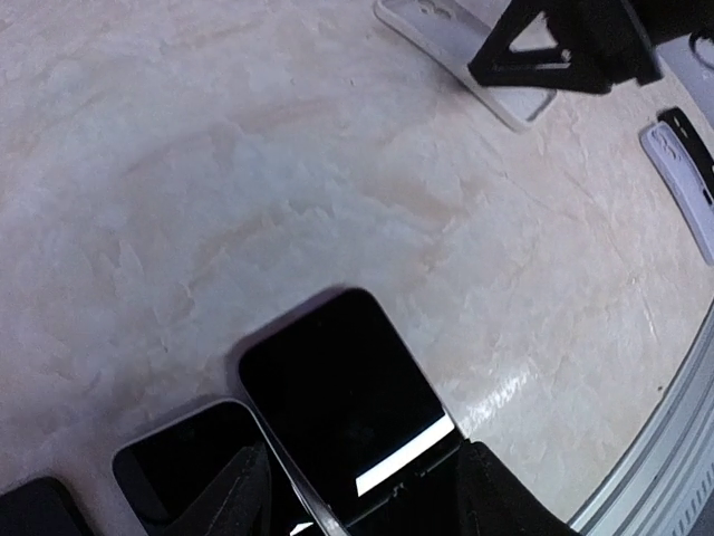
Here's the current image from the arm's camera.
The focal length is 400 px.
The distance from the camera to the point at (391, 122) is 22.6 cm.
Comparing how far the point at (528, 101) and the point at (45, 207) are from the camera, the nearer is the point at (45, 207).
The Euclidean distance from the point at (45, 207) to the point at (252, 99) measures 13.2 cm.
